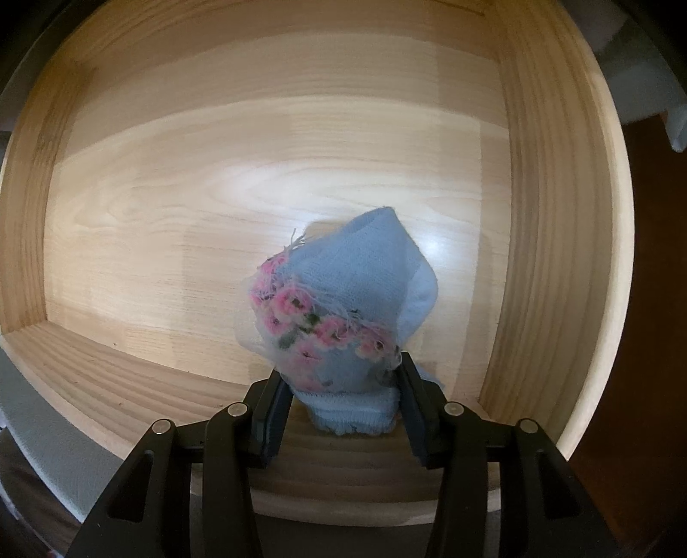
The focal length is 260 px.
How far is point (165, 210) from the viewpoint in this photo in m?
0.12

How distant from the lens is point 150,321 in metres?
0.13

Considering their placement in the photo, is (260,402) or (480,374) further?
(480,374)

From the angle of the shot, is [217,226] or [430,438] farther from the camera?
[217,226]

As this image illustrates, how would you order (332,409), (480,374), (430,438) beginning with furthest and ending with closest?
(480,374) → (332,409) → (430,438)

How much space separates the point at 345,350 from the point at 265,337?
0.089 feet

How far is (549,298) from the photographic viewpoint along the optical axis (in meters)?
0.09

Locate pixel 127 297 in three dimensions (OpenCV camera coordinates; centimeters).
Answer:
(-13.7, 0.4, 12.8)

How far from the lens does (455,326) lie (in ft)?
0.39

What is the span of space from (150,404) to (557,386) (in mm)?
190

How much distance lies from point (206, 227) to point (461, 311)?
133 millimetres

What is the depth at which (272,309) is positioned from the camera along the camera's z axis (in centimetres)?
8.2

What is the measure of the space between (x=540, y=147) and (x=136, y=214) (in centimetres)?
22.3

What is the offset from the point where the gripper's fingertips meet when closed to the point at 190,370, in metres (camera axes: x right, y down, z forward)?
(-0.090, 0.010, 0.004)

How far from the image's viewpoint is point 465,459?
5.2 centimetres

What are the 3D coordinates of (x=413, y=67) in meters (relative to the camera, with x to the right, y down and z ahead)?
(0.037, -0.118, 0.099)

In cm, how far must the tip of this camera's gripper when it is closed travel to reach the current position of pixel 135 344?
13.7

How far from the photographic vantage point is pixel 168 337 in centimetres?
13.1

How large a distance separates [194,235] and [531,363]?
0.18 meters

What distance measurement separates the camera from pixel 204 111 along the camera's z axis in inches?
4.25

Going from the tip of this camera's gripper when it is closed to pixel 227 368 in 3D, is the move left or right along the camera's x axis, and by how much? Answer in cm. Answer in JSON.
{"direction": "left", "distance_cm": 6.4}

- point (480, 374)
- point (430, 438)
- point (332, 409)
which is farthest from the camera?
point (480, 374)

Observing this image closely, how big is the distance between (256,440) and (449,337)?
0.10 meters

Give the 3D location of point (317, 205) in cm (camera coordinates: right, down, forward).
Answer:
(-1.1, -3.8, 11.5)

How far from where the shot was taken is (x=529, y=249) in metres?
0.10

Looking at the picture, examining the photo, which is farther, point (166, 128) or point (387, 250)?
point (166, 128)

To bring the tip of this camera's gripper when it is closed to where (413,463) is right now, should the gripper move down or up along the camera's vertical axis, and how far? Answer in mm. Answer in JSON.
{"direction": "down", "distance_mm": 30}
